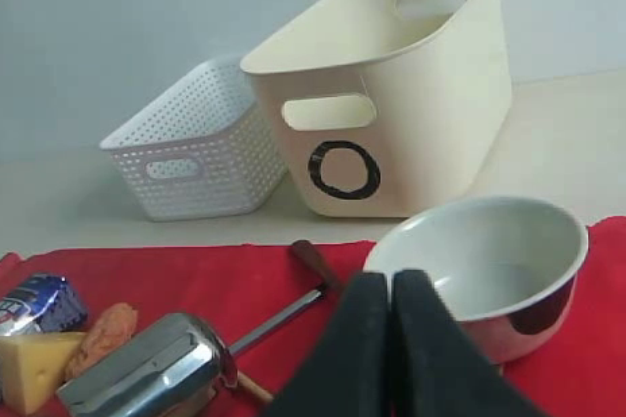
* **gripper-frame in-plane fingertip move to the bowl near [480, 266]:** right by 6.6 cm, down by 14.9 cm
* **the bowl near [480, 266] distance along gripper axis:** 26.3 cm
